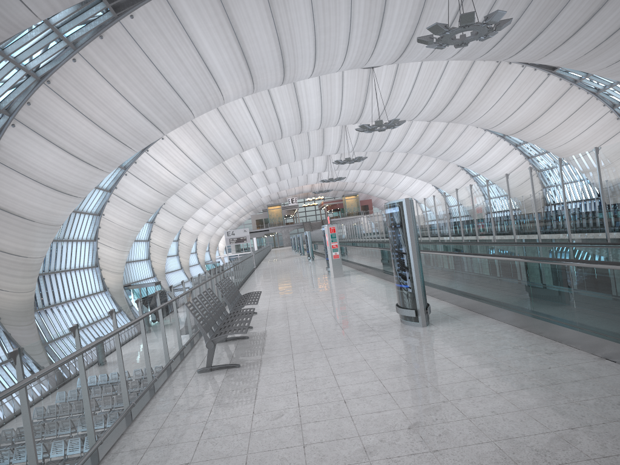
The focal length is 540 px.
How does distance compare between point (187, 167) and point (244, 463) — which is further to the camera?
point (187, 167)

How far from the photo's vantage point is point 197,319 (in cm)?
659

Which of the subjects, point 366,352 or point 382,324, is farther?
point 382,324

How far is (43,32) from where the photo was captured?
21.4m

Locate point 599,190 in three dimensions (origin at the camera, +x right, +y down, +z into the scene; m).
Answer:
(4.03, -0.59, 7.49)

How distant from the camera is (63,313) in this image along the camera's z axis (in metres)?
37.5

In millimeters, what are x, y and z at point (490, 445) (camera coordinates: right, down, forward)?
(1180, 1394, 3517)

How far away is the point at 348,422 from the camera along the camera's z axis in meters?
4.30

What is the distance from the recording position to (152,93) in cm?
2797

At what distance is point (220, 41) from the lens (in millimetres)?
26892

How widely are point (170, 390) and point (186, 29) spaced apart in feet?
75.5

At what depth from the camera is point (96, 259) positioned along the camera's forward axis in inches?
1822

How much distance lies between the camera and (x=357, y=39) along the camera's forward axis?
29968mm

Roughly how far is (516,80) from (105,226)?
36.9 meters

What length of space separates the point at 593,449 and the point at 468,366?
2177 millimetres

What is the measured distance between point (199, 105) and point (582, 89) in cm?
3274

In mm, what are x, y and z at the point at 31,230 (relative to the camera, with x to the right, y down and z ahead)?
(-15311, -117, 29550)

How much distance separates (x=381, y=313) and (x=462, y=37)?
18256 millimetres

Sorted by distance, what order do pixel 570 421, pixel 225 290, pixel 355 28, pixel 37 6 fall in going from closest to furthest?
1. pixel 570 421
2. pixel 225 290
3. pixel 37 6
4. pixel 355 28

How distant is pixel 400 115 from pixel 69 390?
162ft

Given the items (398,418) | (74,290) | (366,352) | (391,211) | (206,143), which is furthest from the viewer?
(206,143)

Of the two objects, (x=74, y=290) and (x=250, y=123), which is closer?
(x=74, y=290)

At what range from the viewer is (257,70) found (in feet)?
99.2
